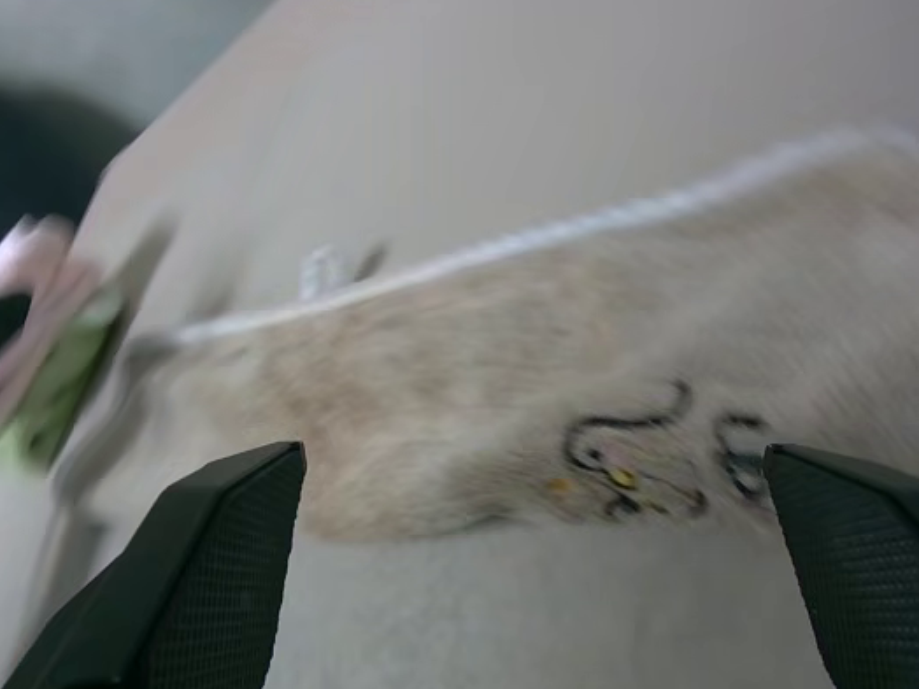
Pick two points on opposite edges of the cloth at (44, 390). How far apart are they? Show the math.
True span ≈ 14.3 cm
Edge pixels: (4, 466), (96, 295)
Span in pixels = √((96 - 4)² + (466 - 295)²) = 194 px
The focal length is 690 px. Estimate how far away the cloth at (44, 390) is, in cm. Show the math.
Depth = focal length × true span / span in pixels = 690 × 14.3 / 194 = 50.9 cm
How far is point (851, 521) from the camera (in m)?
0.080
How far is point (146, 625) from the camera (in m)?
0.058
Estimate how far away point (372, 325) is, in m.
0.228
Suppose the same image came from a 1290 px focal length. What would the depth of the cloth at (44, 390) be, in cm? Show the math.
Depth = focal length × true span / span in pixels = 1290 × 14.3 / 194 = 95.1 cm
